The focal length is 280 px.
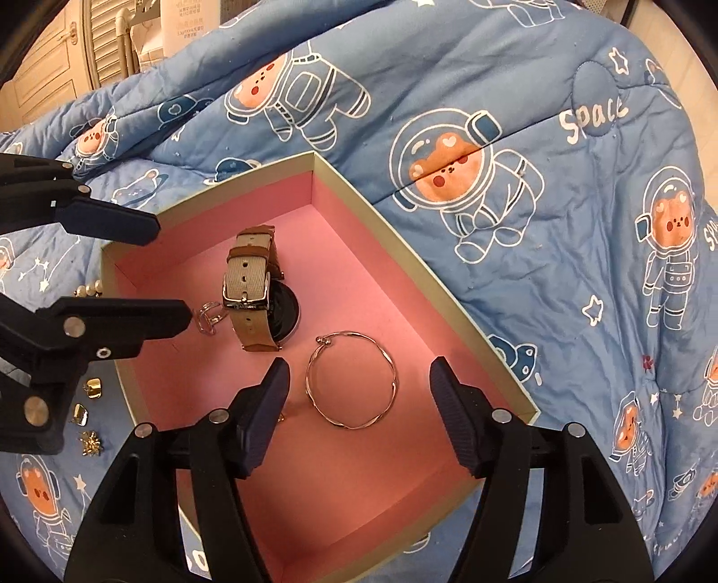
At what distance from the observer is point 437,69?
0.119 metres

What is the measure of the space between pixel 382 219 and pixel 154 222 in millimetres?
119

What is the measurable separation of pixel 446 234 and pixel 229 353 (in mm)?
154

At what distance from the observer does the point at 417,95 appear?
13.4cm

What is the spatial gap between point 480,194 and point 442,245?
4.3 cm

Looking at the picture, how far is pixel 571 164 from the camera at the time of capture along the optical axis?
4.97 inches

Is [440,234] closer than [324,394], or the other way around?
[324,394]

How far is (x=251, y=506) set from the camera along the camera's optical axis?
10.2cm

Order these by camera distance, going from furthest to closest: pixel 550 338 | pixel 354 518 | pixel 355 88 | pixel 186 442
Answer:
1. pixel 550 338
2. pixel 355 88
3. pixel 354 518
4. pixel 186 442

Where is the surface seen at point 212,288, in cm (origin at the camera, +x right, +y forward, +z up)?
(-9.3, 15.7, 0.0)

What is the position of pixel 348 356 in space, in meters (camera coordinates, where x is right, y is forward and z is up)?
(-0.005, 0.152, -0.038)

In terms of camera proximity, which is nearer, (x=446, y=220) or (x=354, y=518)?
(x=354, y=518)

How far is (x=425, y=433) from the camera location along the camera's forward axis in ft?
0.447

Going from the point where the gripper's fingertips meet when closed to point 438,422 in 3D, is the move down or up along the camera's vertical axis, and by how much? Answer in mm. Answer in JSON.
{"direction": "down", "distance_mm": 40}

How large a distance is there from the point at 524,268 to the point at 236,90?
248 mm

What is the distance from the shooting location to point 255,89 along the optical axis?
147 millimetres

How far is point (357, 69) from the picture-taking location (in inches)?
4.91

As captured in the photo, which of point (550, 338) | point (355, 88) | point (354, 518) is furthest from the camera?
point (550, 338)

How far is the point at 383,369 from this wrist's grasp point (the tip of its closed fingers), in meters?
0.027

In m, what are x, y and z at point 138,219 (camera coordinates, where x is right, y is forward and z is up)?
(-0.106, 0.099, 0.033)

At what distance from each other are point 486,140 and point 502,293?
0.340 ft

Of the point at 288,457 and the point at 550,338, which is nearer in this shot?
the point at 288,457

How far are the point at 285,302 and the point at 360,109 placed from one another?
5.01 inches

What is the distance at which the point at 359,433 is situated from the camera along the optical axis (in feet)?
0.433

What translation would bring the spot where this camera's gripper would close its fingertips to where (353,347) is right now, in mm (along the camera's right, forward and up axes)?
(-4, 25, 3)

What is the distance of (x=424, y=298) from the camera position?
0.462 ft

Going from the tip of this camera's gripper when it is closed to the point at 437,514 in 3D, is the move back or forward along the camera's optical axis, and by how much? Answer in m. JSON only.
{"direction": "back", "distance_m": 0.051}
